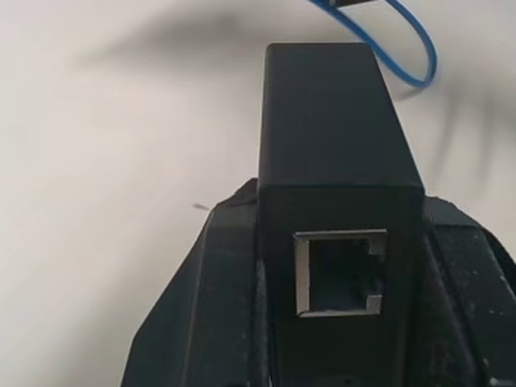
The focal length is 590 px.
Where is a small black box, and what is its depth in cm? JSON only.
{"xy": [340, 203], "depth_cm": 7.1}
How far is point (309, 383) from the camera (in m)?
0.081
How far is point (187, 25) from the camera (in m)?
0.321
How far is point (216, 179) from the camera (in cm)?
24.2
